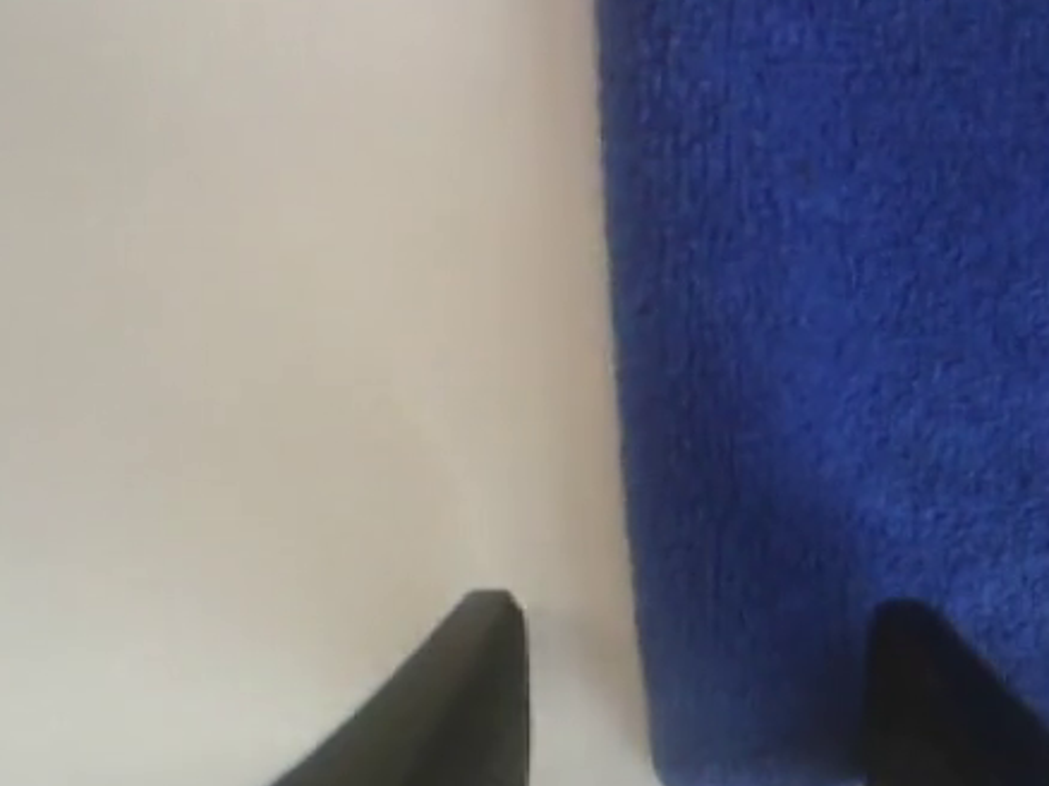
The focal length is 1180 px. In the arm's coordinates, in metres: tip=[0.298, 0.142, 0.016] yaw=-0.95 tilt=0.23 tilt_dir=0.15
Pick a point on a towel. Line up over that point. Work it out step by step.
Towel: pixel (1038, 171)
Where the gripper would land: (687, 678)
Gap right in the picture ≈ 0.036 m
Gap up in the picture ≈ 0.053 m
Picture right, in the arm's axes = (cos(yaw), sin(yaw)) = (cos(-0.95), sin(-0.95)) = (0.582, -0.813)
Picture up, in the arm's axes = (-sin(yaw), cos(yaw)) = (0.813, 0.582)
Move = gap right × picture right + gap up × picture up = 0.036 × (0.582, -0.813) + 0.053 × (0.813, 0.582) = (0.064, 0.002) m
Target = tip + move = (0.298, 0.142) + (0.064, 0.002) = (0.362, 0.144) m
Distance to move = √(0.064² + 0.002²) = 0.064 m
Already lined up (within 0.02 m)? 0.064 ≥ 0.02, so no
